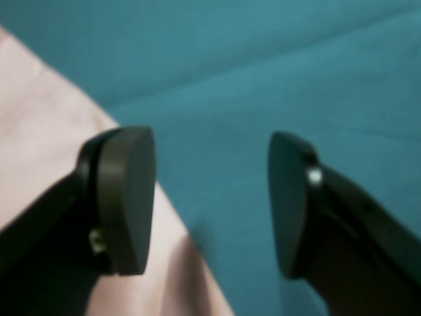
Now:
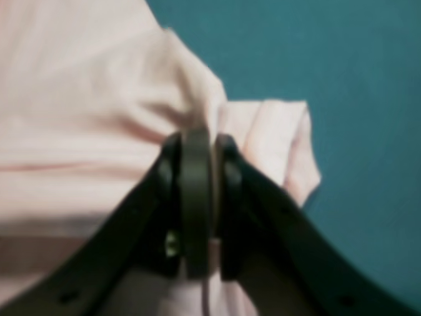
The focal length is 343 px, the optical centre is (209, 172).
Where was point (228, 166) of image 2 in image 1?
on the gripper
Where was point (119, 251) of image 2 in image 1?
on the gripper
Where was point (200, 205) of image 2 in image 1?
on the gripper
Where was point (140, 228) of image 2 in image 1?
on the gripper
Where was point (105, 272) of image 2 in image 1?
on the gripper
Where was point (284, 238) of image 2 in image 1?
on the gripper
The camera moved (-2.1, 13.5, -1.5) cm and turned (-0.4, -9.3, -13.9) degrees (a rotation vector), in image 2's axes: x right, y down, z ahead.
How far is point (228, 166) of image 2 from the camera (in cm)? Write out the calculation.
In image 1: it moves with the camera, so can't triangulate
Depth by eye ≈ 9.9 cm
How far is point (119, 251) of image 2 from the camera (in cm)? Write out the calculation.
In image 1: it moves with the camera, so can't triangulate
Depth by eye ≈ 6.9 cm
